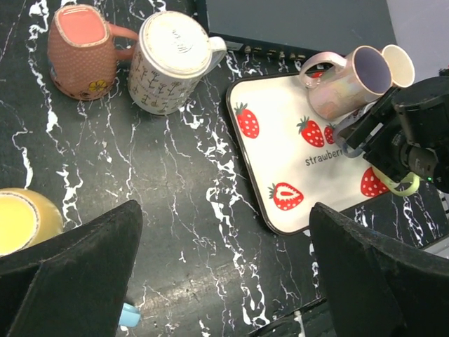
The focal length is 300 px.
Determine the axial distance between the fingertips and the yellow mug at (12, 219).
5.0 centimeters
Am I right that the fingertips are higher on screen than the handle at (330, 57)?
No
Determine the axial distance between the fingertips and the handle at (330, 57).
35.5 centimeters
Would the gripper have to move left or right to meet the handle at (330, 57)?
Right
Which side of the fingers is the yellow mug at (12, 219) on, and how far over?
18.3 centimeters to the left
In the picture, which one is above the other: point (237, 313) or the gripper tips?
The gripper tips
